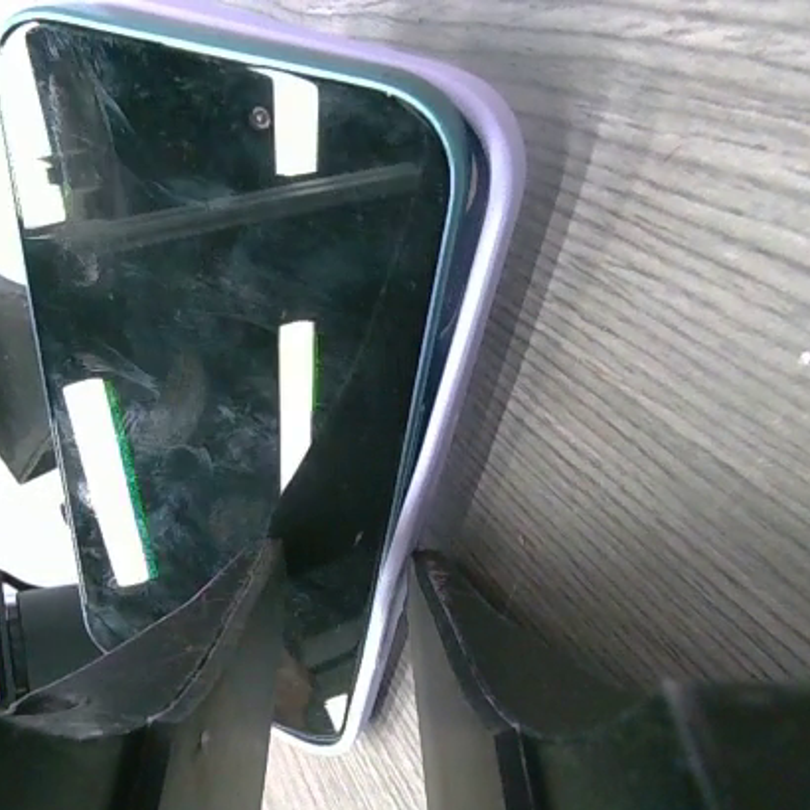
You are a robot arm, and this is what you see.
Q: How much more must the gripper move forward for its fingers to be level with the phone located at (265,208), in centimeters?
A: Approximately 3.2 cm.
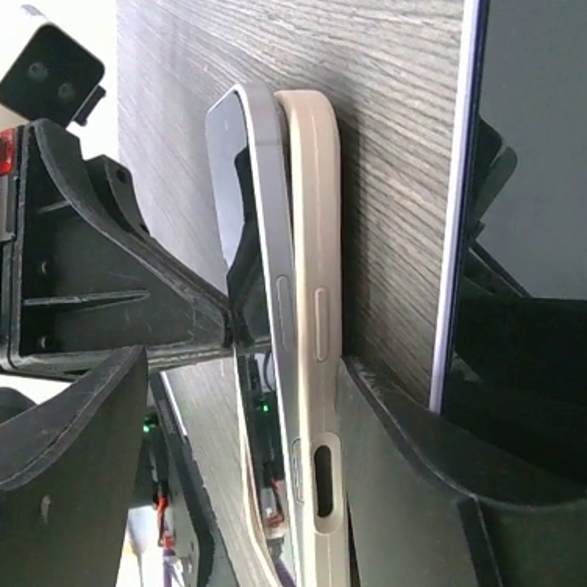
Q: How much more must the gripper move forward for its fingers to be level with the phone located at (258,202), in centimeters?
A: Approximately 2.4 cm.
